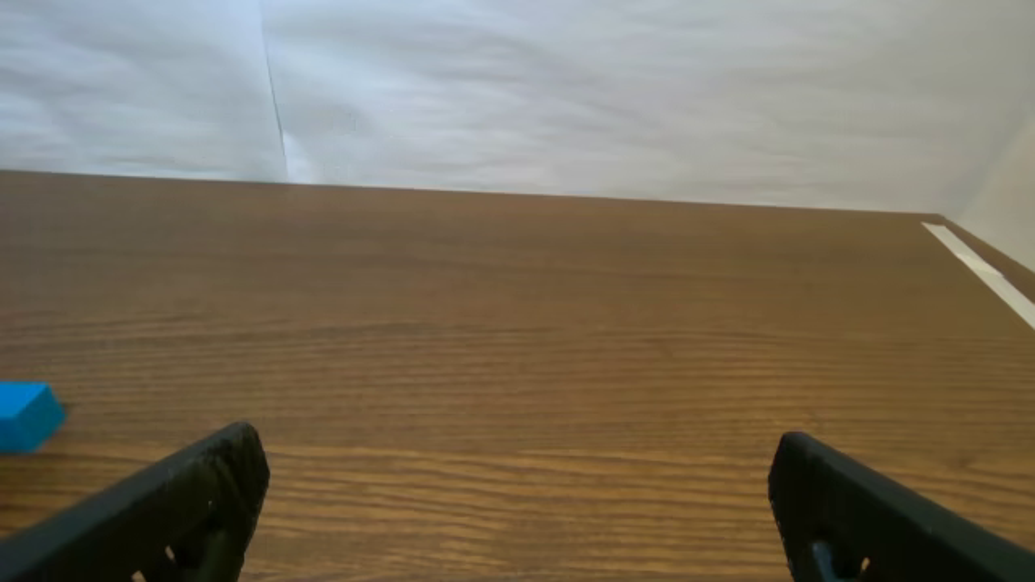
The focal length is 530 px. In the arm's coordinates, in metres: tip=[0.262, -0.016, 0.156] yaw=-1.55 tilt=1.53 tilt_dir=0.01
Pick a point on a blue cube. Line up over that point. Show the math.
Blue cube: pixel (29, 409)
Going straight down, the gripper lands: below the picture
Error right in the picture: about -0.257 m
Error up in the picture: about 0.138 m
Picture right, in the arm's axes = (cos(yaw), sin(yaw)) = (cos(-1.55), sin(-1.55)) = (0.021, -1.000)
Picture up, in the arm's axes = (-sin(yaw), cos(yaw)) = (1.000, 0.021)
Move = error right * picture right + error up * picture up = -0.257 * (0.021, -1.000) + 0.138 * (1.000, 0.021) = (0.133, 0.260) m
Goal = tip + move = (0.262, -0.016) + (0.133, 0.260) = (0.395, 0.244) m
Distance to move = sqrt(0.133^2 + 0.260^2) = 0.292 m
Lined up before moving (within 0.02 m)? 0.292 >= 0.02, so no
